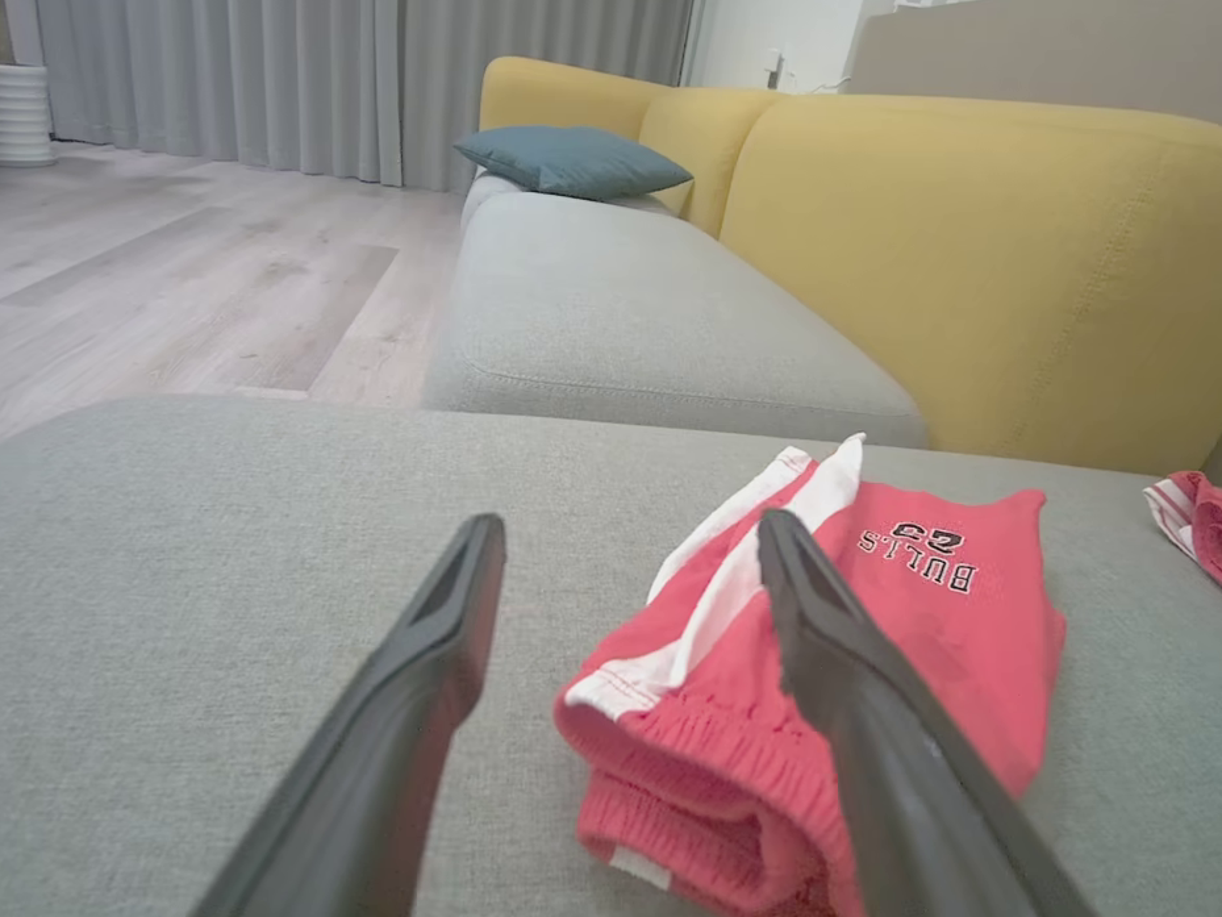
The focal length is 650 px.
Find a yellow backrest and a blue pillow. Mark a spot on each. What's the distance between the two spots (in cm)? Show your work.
Yellow backrest: at (1022, 262), depth ≈ 67.3 cm
Blue pillow: at (572, 161), depth ≈ 158.0 cm
Offset across the image ≈ 78.2 cm
Depth offset = 158.0 − 67.3 = 90.7 cm
Straight-line distance = √(offset across the image² + depth offset²) = √(78.2² + 90.7²) = 119.8 cm
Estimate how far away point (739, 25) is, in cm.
248.0
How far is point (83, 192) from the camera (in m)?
2.194
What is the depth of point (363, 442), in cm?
39.0
